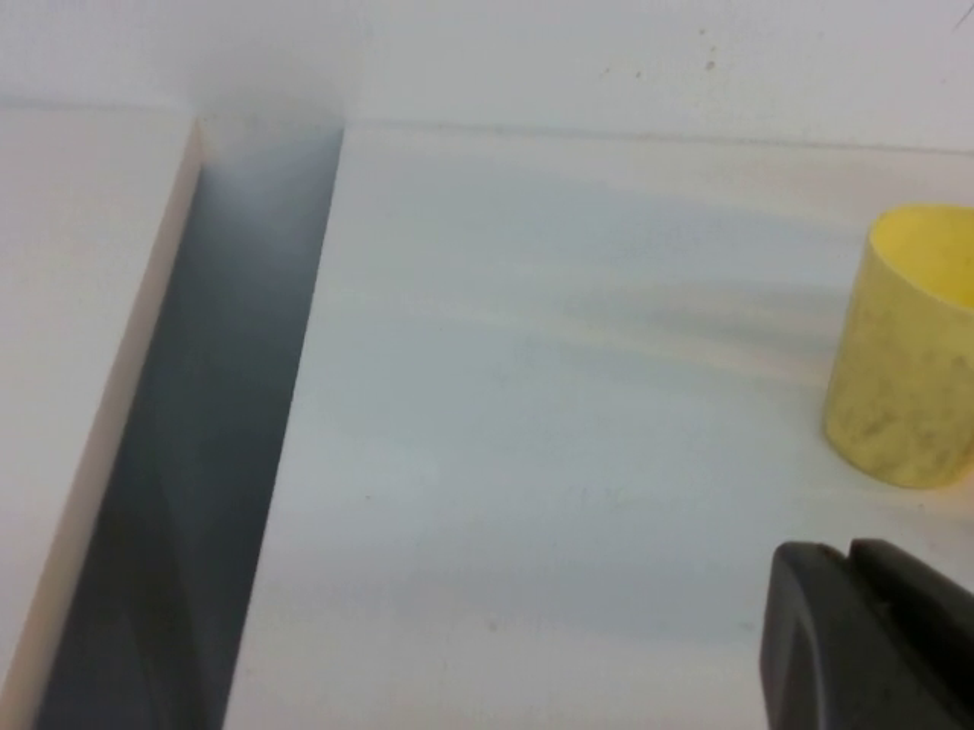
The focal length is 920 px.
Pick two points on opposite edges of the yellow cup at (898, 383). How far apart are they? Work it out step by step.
Actual size ≈ 10.3 cm
Opposite edges: (898, 207), (898, 485)
Apparent size = 485 - 207 = 278 px
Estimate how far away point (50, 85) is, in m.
0.53
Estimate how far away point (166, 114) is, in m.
0.55
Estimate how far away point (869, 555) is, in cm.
10.5
